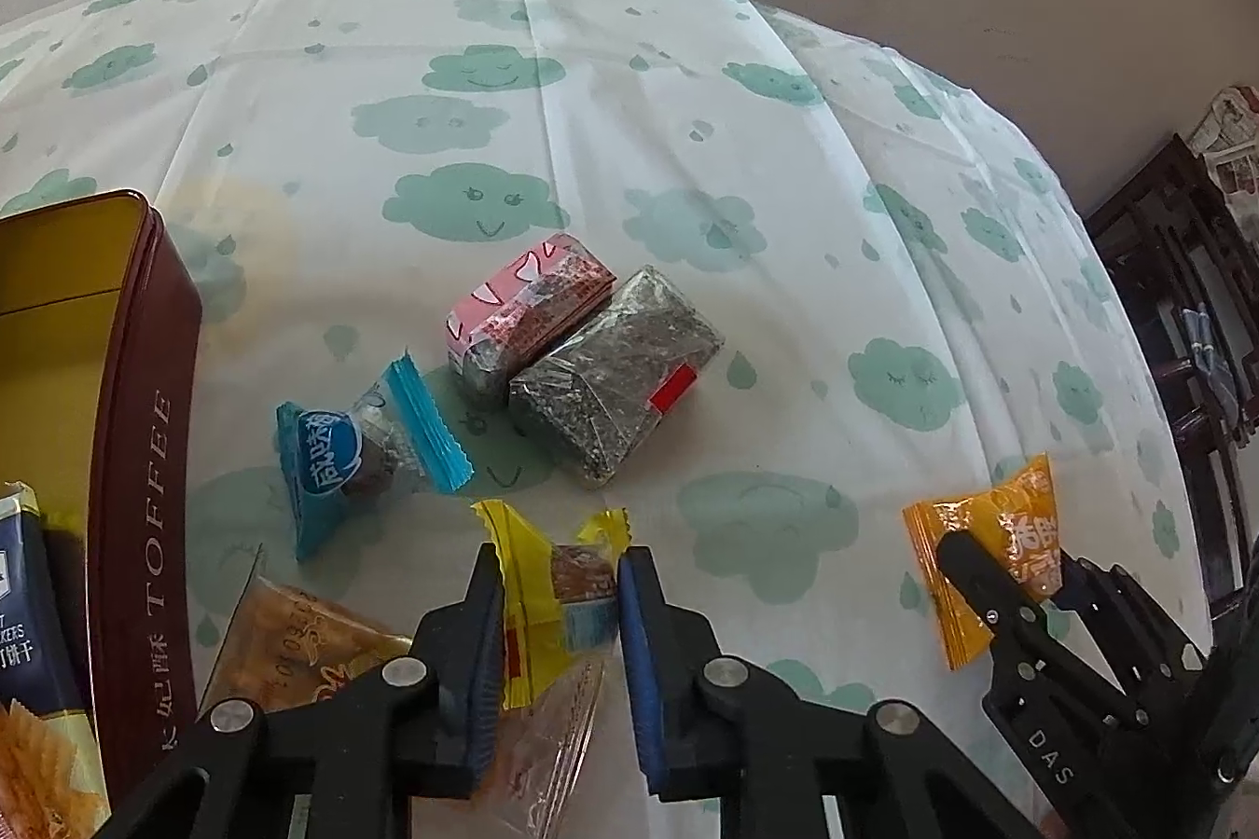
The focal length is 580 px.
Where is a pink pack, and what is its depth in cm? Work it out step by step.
Location: (534, 297)
Edge pixels: (455, 374), (589, 250)
Size in the image = sqrt((589 - 455)^2 + (374 - 250)^2) = 183 px
True size ≈ 5.3 cm
Distance = focal length * true size / size in the image = 580 * 5.3 / 183 = 16.8 cm
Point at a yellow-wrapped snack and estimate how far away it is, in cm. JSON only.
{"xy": [534, 558], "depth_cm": 10.8}
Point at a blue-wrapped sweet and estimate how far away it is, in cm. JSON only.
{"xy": [348, 447], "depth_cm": 13.2}
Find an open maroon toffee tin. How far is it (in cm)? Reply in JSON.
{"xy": [143, 381], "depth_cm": 11.8}
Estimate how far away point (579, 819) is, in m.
0.129
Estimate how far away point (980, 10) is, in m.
0.797
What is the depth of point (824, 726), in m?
0.065
